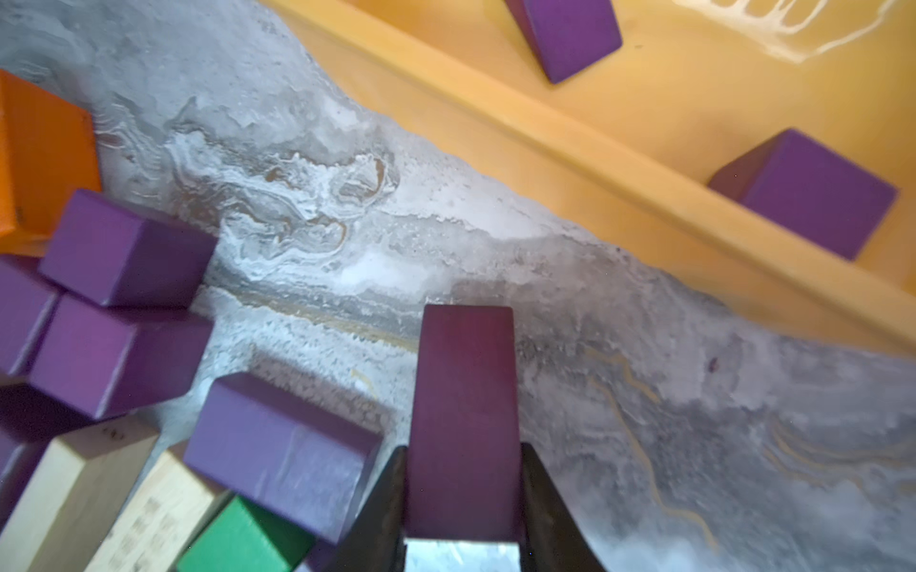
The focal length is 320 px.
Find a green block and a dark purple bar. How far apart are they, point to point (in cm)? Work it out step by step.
Green block: at (249, 541), depth ≈ 10.5 cm
Dark purple bar: at (463, 503), depth ≈ 7.5 cm
Offset in the image plane ≈ 7.6 cm
Depth offset = 10.5 − 7.5 = 3.0 cm
Distance = √(offset in the image plane² + depth offset²) = √(7.6² + 3.0²) = 8.2 cm
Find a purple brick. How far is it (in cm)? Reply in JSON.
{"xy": [790, 179], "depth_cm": 8.2}
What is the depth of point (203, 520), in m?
0.110
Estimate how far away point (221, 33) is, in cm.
14.0
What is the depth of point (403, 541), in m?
0.083
